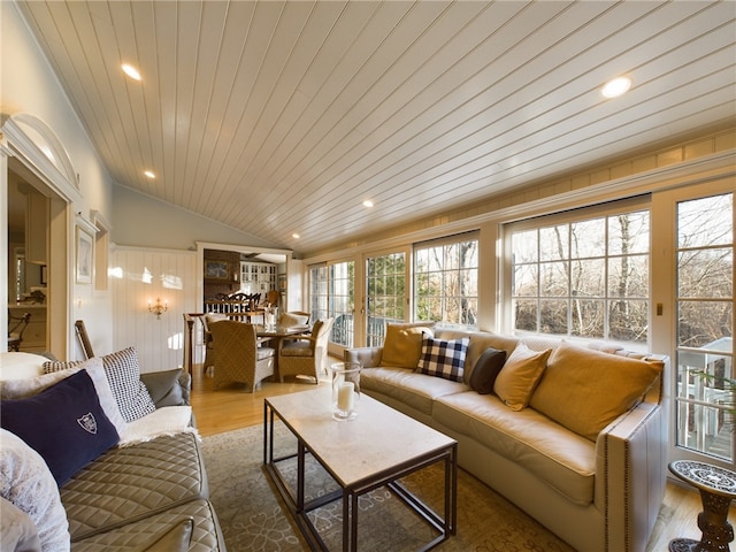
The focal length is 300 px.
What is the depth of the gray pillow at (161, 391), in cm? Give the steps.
Edge pixels: (140, 380), (188, 380)
Physical size: about 32.0 cm
Size in pixels = 188 - 140 = 48 px
Depth = focal length * physical size / size in pixels = 300 * 32.0 / 48 = 200.0 cm
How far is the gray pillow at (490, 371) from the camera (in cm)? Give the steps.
Edge pixels: (497, 349), (478, 393)
Physical size: about 36.5 cm
Size in pixels = sqrt((497 - 478)^2 + (393 - 349)^2) = 48 px
Depth = focal length * physical size / size in pixels = 300 * 36.5 / 48 = 228.1 cm
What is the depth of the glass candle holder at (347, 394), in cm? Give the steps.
Edge pixels: (345, 362), (345, 419)
Physical size: about 33.4 cm
Size in pixels = 419 - 362 = 57 px
Depth = focal length * physical size / size in pixels = 300 * 33.4 / 57 = 175.8 cm
